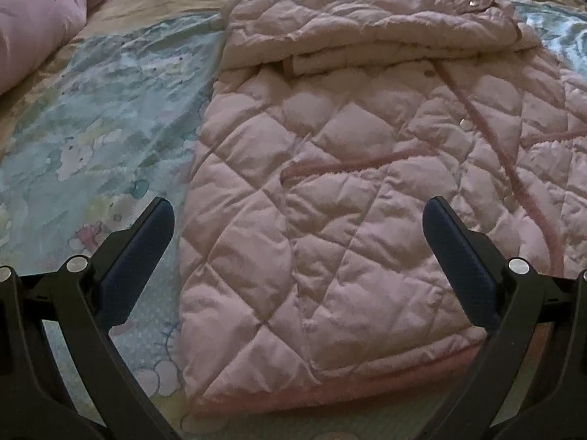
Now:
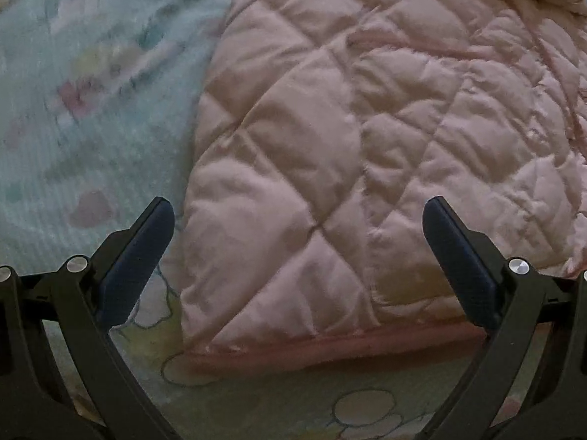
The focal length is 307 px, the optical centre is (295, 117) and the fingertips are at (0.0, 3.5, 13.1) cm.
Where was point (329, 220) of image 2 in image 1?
[272, 317]
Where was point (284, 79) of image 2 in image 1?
[230, 225]
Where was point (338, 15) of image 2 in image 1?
[273, 155]
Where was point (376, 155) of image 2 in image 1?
[304, 268]
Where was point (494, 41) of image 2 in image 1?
[419, 132]
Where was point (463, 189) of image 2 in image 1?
[373, 282]
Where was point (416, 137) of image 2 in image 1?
[333, 250]
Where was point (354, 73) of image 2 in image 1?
[286, 206]
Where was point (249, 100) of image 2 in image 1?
[210, 242]
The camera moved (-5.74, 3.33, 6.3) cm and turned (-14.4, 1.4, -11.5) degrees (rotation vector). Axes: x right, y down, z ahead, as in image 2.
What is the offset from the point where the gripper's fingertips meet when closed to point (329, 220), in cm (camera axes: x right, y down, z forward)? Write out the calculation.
Same point in image 1: (272, 317)
Lens distortion: too large to triangulate
Estimated depth ≈ 12.9 cm
Right of the camera ≈ 1.5 cm
Down from the camera ≈ 4.5 cm
Offset = (right, down, depth) - fingertips = (1.5, 4.5, 12.9) - (0.0, 3.5, 13.1) = (1.5, 1.0, -0.2) cm
Would the fingertips close on that exact spot? yes
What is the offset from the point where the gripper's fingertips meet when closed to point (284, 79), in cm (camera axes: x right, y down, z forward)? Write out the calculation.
Same point in image 1: (230, 225)
Lens distortion: too large to triangulate
Estimated depth ≈ 16.6 cm
Right of the camera = (x - centre x) · depth / focal length = (284 - 295) · 16.6 / 307 = -0.6 cm
Down from the camera = (y - centre y) · depth / focal length = (79 - 117) · 16.6 / 307 = -2.1 cm
Offset = (right, down, depth) - fingertips = (-0.6, -2.1, 16.6) - (0.0, 3.5, 13.1) = (-0.6, -5.6, 3.5) cm
Would the fingertips close on that exact spot? no
